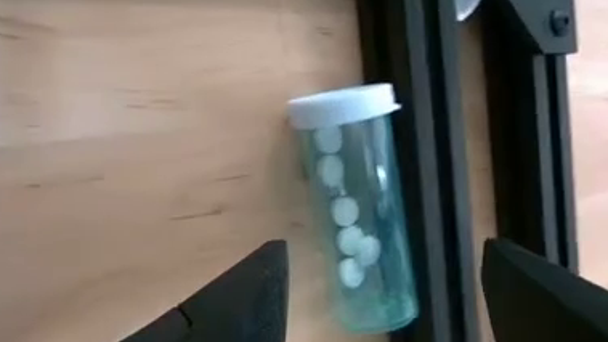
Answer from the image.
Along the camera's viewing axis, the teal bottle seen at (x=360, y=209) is 13.1cm out.
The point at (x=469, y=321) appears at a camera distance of 15.0cm.
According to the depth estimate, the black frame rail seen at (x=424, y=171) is 14.0cm from the camera.
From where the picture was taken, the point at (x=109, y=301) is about 11.8cm away.
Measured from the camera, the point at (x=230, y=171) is 13.2cm away.
